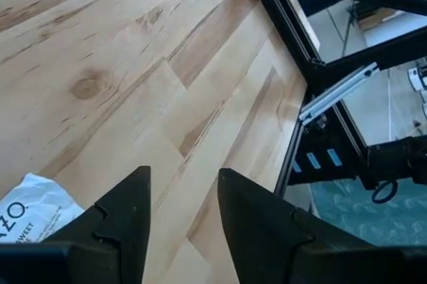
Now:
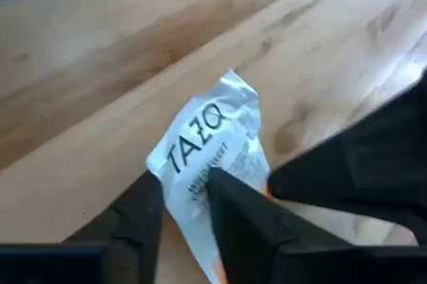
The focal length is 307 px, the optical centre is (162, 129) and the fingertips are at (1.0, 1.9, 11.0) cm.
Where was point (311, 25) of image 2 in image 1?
[81, 23]
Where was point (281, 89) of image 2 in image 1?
[67, 60]
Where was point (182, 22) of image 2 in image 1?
out of view
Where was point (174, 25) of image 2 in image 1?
out of view
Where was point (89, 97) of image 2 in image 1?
out of view
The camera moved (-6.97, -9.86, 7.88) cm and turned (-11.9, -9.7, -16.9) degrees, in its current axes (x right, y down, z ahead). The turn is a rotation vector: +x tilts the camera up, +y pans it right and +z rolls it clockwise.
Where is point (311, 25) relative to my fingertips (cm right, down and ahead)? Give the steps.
Match in image 1: (81, 23)
Lens distortion: small
Without the rotation = (81, 23) rotated by (11.9, 9.7, 16.9) degrees = (175, -65)
Disparity in x = 175 - 311 = -136 px
Pixels from centre = 175 - 162 = 13 px
Depth = (focal length * move right - pixels from centre * move ahead) / disparity = (307 * (-6.97) - 13 * 7.88) / (-136) = (-2139.79 - 102.44) / (-136) = -2242.23 / (-136) = 16.5 cm
Right of the camera = (x - centre x) * depth / focal length = (311 - 162) * 16.5 / 307 = 8.0 cm
Down from the camera = (y - centre y) * depth / focal length = (25 - 129) * 16.5 / 307 = -5.6 cm
Offset = (right, down, depth) - fingertips = (8.0, -5.6, 16.5) - (1.0, 1.9, 11.0) = (7.0, -7.5, 5.5) cm
Would the fingertips close on that exact spot? no
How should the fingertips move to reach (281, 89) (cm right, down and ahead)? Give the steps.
Match in image 1: (67, 60)
Lens distortion: small
Without the rotation = (67, 60) rotated by (11.9, 9.7, 16.9) degrees = (150, -26)
Disparity in x = 150 - 281 = -131 px
Pixels from centre = 150 - 162 = -12 px
Depth = (focal length * move right - pixels from centre * move ahead) / disparity = (307 * (-6.97) - (-12) * 7.88) / (-131) = (-2139.79 - (-94.56)) / (-131) = -2045.23 / (-131) = 15.6 cm
Right of the camera = (x - centre x) * depth / focal length = (281 - 162) * 15.6 / 307 = 6.0 cm
Down from the camera = (y - centre y) * depth / focal length = (89 - 129) * 15.6 / 307 = -2.0 cm
Offset = (right, down, depth) - fingertips = (6.0, -2.0, 15.6) - (1.0, 1.9, 11.0) = (5.0, -3.9, 4.6) cm
Would the fingertips close on that exact spot? no
